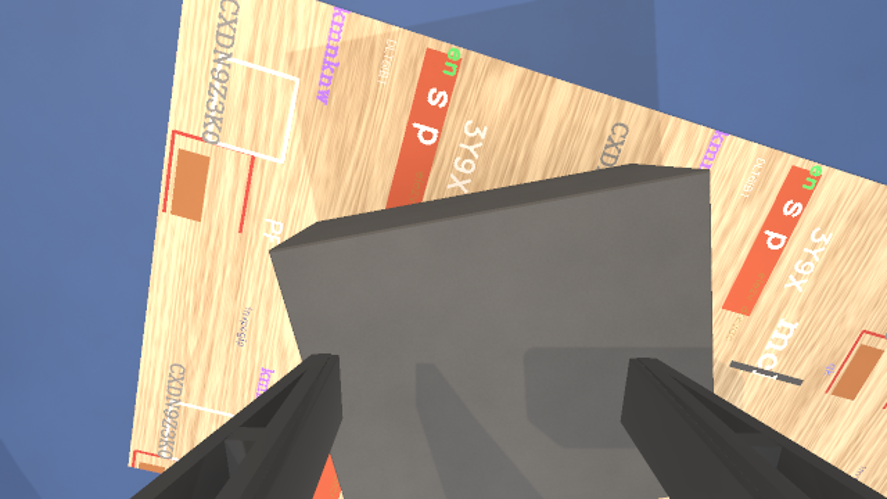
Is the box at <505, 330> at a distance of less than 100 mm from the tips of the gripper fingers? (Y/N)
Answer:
Y
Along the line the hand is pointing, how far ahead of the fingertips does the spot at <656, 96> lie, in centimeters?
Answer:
The approach-axis offset between the TCP and the spot at <656, 96> is 10.9 cm.
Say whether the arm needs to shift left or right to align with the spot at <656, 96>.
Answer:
To line up with the spot at <656, 96>, the gripper must shift right.
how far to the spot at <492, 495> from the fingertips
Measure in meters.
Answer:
The gap between the jaw tips and the spot at <492, 495> is about 0.097 m.
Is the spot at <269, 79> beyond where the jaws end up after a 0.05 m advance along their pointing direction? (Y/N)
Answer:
Y
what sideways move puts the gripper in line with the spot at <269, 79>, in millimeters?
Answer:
The side-to-side move that centers the gripper on the spot at <269, 79> is 87 mm to the left.
